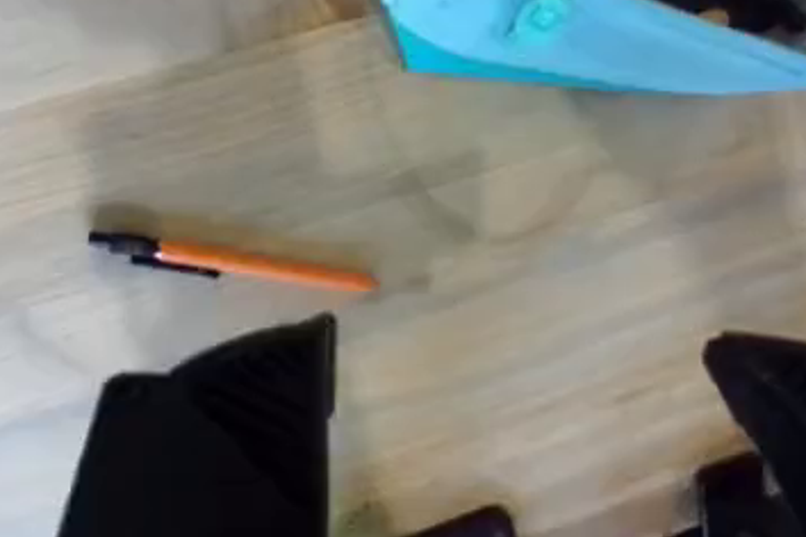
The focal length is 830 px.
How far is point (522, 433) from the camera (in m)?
0.486
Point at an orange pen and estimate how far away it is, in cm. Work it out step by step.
Location: (235, 262)
Endpoints: (90, 243), (377, 284)
Size in pixels = √((377 - 90)² + (284 - 243)²) = 290 px
True size ≈ 14.4 cm
Depth = focal length · true size / size in pixels = 830 · 14.4 / 290 = 41.2 cm
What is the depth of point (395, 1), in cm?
36.9
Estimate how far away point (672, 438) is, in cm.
51.4
